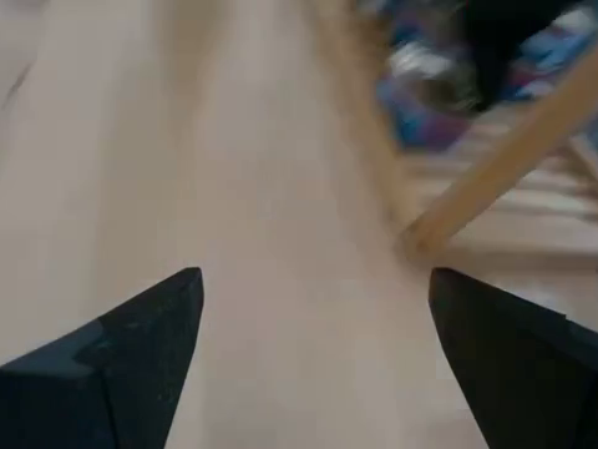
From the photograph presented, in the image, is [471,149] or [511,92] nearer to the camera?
[471,149]

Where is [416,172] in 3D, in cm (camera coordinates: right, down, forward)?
(8.8, -3.9, 31.0)

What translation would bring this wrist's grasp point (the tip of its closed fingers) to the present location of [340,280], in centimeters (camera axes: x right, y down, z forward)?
(1.9, 1.2, 11.9)

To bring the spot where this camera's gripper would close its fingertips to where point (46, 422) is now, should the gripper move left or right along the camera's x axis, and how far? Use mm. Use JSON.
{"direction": "left", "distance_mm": 33}

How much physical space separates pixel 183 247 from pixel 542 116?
178 millimetres

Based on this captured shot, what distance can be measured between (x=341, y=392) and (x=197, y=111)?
0.191 metres

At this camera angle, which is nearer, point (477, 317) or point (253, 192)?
point (477, 317)

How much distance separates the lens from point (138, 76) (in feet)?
0.866

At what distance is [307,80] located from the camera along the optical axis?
1.095ft

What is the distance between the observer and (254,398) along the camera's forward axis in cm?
17.3

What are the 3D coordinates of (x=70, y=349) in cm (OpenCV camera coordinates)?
(-3.6, 2.0, 6.1)

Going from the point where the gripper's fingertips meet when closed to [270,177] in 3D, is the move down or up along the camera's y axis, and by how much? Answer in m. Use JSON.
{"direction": "up", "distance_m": 0.048}

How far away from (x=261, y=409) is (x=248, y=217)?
0.102m

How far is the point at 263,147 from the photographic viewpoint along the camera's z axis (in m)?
0.268

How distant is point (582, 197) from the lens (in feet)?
1.232

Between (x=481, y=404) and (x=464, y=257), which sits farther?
(x=464, y=257)

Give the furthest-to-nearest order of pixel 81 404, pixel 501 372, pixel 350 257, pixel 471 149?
pixel 471 149 > pixel 350 257 > pixel 501 372 > pixel 81 404

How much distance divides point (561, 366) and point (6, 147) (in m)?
0.240

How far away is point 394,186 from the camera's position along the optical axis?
267 millimetres

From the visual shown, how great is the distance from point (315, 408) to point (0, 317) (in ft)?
0.449

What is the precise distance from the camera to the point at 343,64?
1.197 feet

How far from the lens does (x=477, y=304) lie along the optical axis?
0.285 ft

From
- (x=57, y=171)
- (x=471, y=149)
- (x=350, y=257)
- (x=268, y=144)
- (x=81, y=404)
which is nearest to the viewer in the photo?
(x=81, y=404)

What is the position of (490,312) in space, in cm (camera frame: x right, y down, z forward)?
(3.8, 1.8, 8.3)

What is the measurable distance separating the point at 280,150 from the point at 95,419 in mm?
232

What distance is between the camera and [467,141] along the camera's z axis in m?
0.366

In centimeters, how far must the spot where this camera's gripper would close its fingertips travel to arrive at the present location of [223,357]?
8.9
